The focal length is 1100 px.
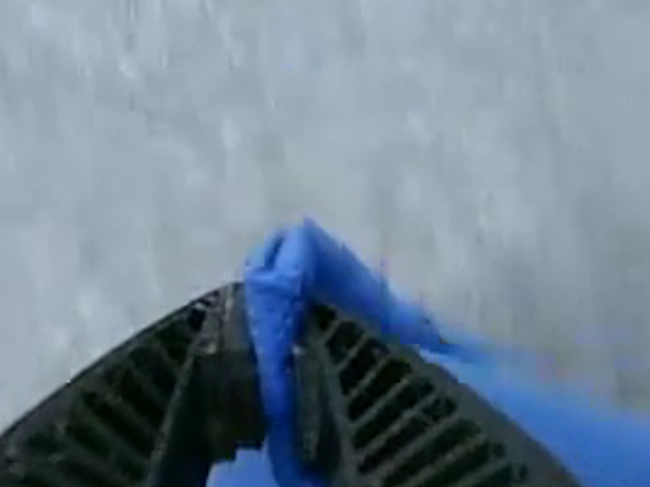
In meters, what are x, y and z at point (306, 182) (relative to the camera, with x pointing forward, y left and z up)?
(0.276, 0.005, 0.015)

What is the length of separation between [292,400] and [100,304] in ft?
0.500

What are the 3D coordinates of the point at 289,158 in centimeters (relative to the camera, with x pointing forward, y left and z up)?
(27.7, 0.9, 2.1)

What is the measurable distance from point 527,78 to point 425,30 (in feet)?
0.095

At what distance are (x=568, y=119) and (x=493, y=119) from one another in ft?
0.062

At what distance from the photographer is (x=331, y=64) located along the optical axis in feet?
0.919

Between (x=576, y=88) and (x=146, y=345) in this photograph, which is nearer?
(x=146, y=345)

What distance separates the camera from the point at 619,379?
26.6cm

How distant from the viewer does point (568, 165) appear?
27.4 centimetres

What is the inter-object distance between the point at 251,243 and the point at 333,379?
159mm

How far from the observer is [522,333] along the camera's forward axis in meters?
0.268

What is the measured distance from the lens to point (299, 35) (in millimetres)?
282

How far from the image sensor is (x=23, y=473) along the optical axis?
9.9cm

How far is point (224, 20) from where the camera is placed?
284mm

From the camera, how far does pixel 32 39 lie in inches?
11.23

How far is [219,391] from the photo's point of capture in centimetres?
12.3

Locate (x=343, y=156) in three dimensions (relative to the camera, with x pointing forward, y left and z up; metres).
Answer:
(0.276, -0.005, 0.022)

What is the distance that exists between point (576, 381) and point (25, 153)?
0.147 m

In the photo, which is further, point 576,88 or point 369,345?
point 576,88

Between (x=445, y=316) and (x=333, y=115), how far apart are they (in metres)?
0.057
